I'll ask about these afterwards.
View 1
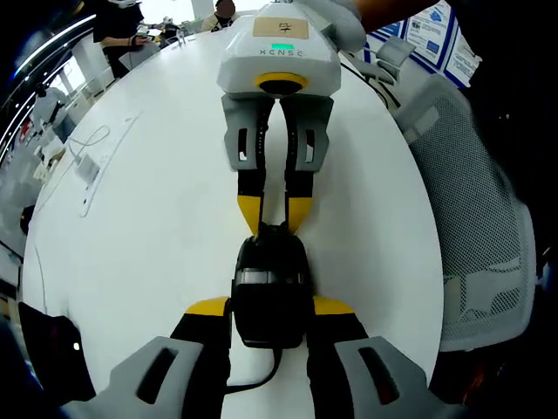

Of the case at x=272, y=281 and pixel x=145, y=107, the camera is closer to the case at x=272, y=281.
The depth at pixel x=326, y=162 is 23.7 centimetres.
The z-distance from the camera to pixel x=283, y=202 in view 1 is 21.3 centimetres.
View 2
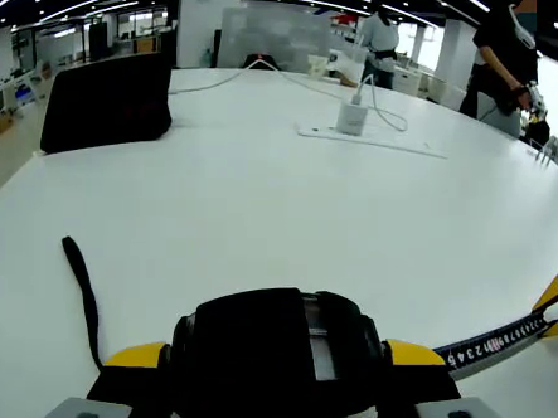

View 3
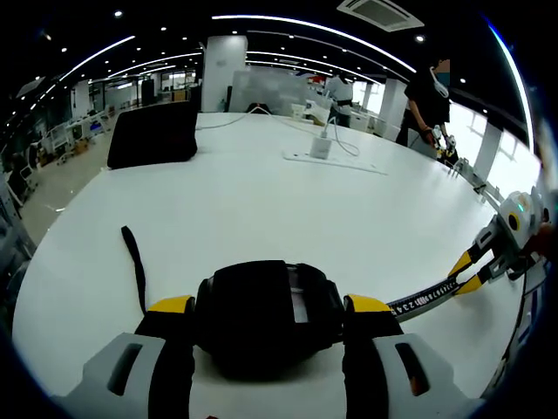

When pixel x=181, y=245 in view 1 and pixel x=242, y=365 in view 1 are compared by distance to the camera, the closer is pixel x=242, y=365 in view 1.
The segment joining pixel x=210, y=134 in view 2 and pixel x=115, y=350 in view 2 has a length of 33.0 centimetres.
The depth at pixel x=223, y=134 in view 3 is 53.9 centimetres.
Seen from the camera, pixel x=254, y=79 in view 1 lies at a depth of 7.8 centimetres.
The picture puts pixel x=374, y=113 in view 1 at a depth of 29.5 centimetres.
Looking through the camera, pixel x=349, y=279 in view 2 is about 20.3 centimetres away.
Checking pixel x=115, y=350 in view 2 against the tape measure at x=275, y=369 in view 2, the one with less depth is the tape measure at x=275, y=369 in view 2.
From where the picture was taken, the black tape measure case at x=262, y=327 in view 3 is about 6.6 centimetres away.
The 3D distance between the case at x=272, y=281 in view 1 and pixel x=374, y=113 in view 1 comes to 37.5 centimetres.
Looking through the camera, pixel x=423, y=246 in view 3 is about 23.6 centimetres away.
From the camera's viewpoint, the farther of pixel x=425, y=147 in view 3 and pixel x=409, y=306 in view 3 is pixel x=425, y=147 in view 3.
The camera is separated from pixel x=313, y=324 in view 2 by 8.3 centimetres.
